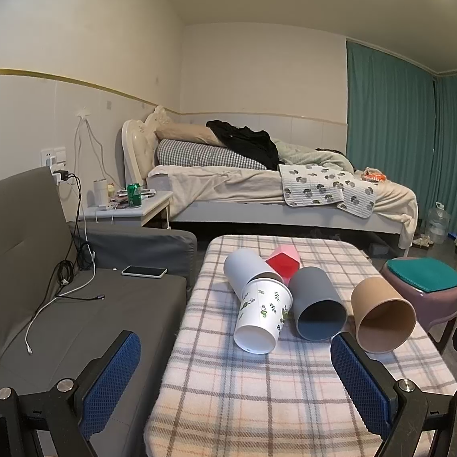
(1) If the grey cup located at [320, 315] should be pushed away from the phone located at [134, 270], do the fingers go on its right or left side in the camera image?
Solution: left
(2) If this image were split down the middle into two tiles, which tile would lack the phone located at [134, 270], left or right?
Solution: right
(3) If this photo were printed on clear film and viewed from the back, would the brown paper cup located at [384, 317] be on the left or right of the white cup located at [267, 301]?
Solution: left
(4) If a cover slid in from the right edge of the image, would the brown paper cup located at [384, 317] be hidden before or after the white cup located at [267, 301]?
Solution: before
